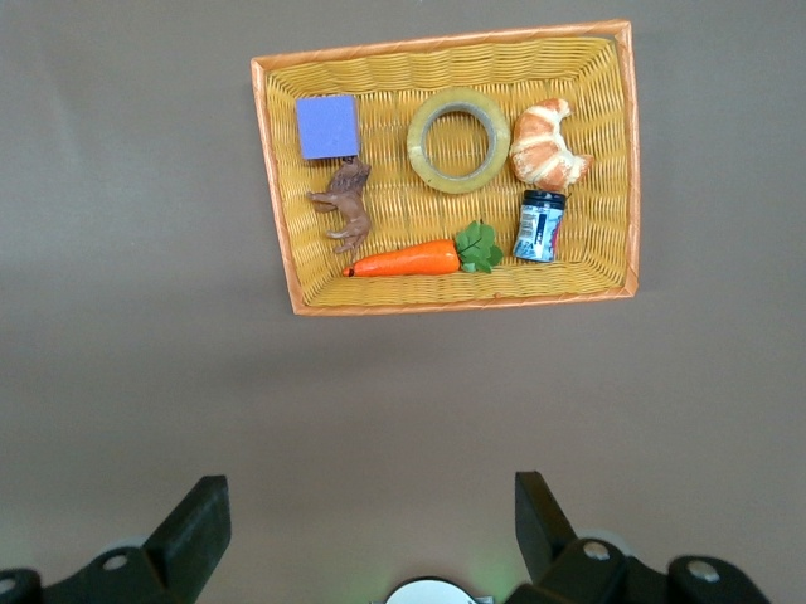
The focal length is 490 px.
**Question:** Put a dot at the midpoint of the purple block at (325, 118) and the tape: is the tape to the dot's right or left?
**Answer:** Right.

**Question:** Would the gripper need to open wider for the purple block at (325, 118) than for the yellow basket at (581, 63)?
**Answer:** No.

**Question:** Putting the purple block at (325, 118) into the spot the carrot toy at (471, 252) currently occupies means moving it which way in the image, left or right?
**Answer:** Right.

**Question:** If you need the shorter item, which of the yellow basket at (581, 63) or the tape should you not choose?
**Answer:** The yellow basket.

**Question:** Answer true or false: the purple block at (325, 118) would be the longer one if set beside the tape.
**Answer:** False.

